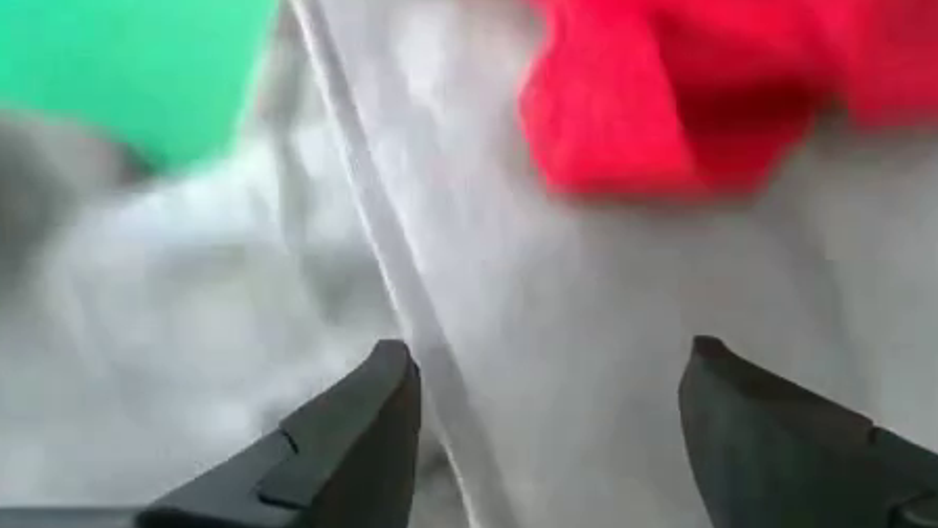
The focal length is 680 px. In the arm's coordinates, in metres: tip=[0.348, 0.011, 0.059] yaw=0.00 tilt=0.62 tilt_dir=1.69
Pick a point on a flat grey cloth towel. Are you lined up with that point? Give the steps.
Flat grey cloth towel: at (501, 397)
Spot straight below the gripper: (548, 388)
Error right in the image ≈ -0.009 m
Error up in the image ≈ -0.001 m
Image right, in the arm's axes = (cos(yaw), sin(yaw)) = (cos(0.00), sin(0.00)) = (1.000, 0.000)
Image up, in the arm's axes = (-sin(yaw), cos(yaw)) = (0.000, 1.000)
Move = error right * image right + error up * image up = -0.009 * (1.000, 0.000) + (-0.001) * (0.000, 1.000) = (-0.009, -0.001) m
New position = tip + move = (0.348, 0.011) + (-0.009, -0.001) = (0.339, 0.010) m
Distance to move = sqrt((-0.009)^2 + (-0.001)^2) = 0.009 m
Lined up (within 0.02 m)? 0.009 < 0.02, so yes
